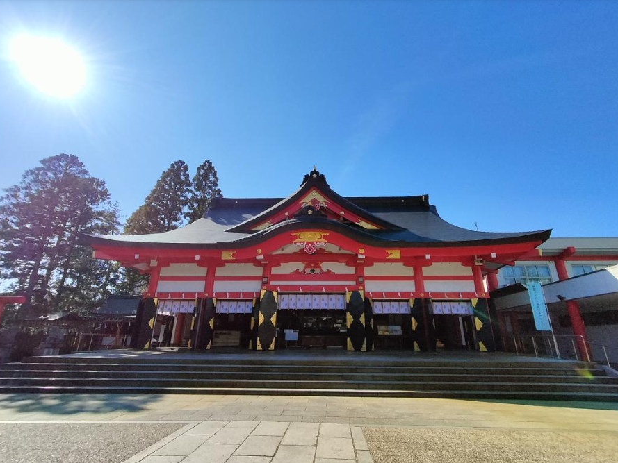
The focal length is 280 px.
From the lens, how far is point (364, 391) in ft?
22.8

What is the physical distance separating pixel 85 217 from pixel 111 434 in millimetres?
29155

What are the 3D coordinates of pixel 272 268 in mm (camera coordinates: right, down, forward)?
(-1663, 1772, 12911)

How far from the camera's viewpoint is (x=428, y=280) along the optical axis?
1242 cm

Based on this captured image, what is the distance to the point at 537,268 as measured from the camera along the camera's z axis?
17681mm

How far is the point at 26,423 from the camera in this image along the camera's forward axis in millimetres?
5058

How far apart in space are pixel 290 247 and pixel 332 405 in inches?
293

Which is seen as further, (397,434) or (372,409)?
(372,409)

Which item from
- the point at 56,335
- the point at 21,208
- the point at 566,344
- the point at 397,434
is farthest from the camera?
the point at 21,208

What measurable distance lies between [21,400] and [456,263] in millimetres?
15154

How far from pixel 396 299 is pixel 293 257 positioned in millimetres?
5068

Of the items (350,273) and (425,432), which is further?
(350,273)

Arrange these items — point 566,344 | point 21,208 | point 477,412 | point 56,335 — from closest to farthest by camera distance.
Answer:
point 477,412
point 56,335
point 566,344
point 21,208

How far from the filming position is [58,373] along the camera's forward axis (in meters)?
8.22

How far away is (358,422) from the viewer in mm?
4879

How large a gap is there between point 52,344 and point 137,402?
244 inches

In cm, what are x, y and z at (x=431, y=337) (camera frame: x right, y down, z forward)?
(516, 446, 1147)

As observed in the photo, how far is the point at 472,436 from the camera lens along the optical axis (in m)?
4.15

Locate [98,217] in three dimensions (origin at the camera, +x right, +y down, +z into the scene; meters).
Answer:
(-20.94, -1.34, 28.06)

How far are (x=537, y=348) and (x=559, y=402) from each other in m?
10.8

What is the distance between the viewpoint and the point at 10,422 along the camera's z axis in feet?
16.9

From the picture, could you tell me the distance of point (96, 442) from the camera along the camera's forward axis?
13.4 ft

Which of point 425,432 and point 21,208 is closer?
point 425,432
